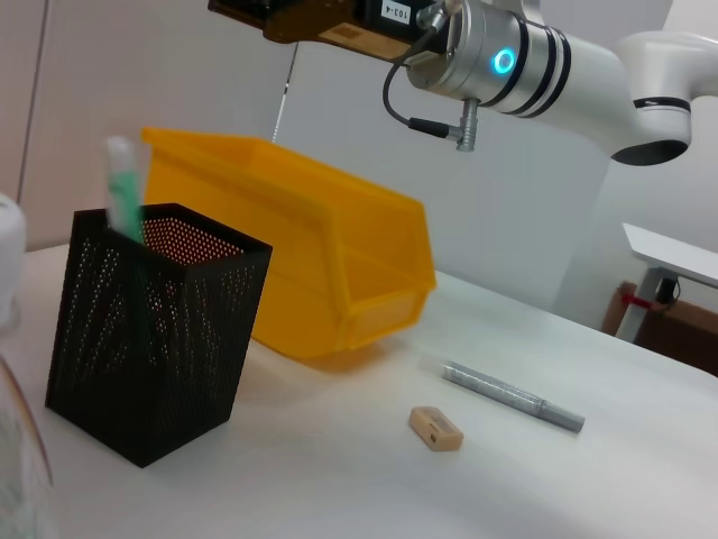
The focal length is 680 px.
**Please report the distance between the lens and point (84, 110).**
568 mm

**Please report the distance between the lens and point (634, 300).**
2118 mm

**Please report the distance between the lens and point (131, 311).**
326 mm

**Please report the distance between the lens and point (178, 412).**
350 mm

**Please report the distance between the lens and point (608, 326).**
2574 mm

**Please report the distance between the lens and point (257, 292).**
370 mm

